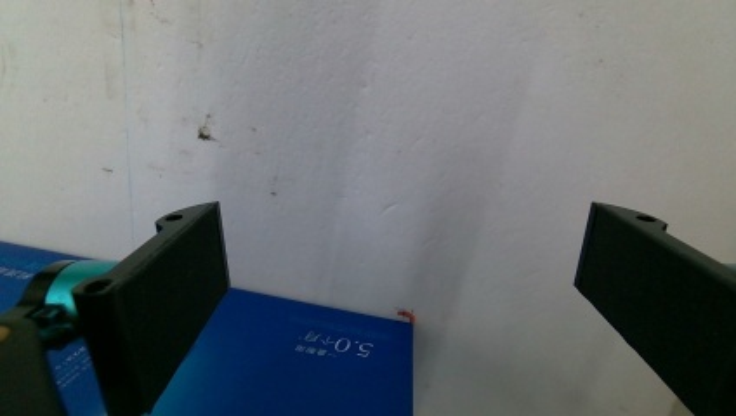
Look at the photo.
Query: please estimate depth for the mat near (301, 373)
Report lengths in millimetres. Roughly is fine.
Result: 147mm
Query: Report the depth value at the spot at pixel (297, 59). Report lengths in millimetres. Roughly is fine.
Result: 164mm
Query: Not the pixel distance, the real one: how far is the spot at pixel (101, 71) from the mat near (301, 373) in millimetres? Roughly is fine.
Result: 164mm
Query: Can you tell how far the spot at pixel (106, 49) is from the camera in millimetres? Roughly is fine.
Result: 171mm
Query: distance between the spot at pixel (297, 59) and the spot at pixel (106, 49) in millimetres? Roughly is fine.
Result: 90mm
